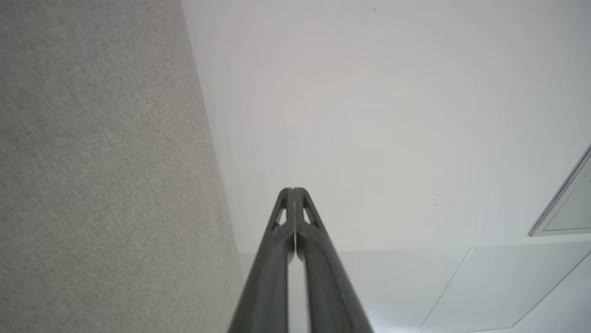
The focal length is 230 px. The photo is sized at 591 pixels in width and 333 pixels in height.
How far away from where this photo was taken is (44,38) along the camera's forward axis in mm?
125

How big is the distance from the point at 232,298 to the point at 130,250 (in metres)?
0.325

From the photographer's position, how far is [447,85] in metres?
0.476

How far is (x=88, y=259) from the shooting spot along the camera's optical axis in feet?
0.506

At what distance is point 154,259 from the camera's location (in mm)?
222

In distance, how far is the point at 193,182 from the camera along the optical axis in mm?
304

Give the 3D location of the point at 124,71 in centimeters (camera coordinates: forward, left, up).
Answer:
(19.0, 14.6, 7.4)

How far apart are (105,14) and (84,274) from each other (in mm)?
193

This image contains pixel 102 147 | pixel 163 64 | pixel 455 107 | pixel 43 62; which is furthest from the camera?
pixel 455 107

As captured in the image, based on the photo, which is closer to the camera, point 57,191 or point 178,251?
point 57,191

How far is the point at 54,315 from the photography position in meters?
0.131

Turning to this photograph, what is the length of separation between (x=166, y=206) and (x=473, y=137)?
2.056ft

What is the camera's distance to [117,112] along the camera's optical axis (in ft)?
0.593

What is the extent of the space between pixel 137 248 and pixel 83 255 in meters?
0.051

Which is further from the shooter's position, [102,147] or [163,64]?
[163,64]

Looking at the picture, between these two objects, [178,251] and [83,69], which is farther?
[178,251]

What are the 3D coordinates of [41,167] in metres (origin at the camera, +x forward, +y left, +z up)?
(0.126, 0.149, -0.005)

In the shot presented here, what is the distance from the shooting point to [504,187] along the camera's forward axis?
584 mm

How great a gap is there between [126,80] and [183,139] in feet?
0.338

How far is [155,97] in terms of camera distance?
0.230 meters

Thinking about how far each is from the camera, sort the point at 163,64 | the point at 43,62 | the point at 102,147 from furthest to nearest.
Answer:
1. the point at 163,64
2. the point at 102,147
3. the point at 43,62

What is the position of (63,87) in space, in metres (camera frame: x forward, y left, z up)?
(0.138, 0.148, 0.045)

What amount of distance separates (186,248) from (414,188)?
56.2cm
